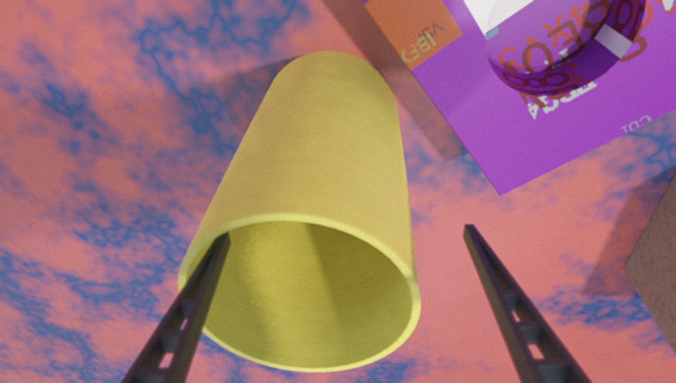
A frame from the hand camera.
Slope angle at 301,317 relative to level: 90 degrees
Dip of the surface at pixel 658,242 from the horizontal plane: 90 degrees
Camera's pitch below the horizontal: 53 degrees
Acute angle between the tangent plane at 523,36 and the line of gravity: 90 degrees
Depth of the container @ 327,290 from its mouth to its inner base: 103 mm
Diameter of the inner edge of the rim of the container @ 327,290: 58 mm
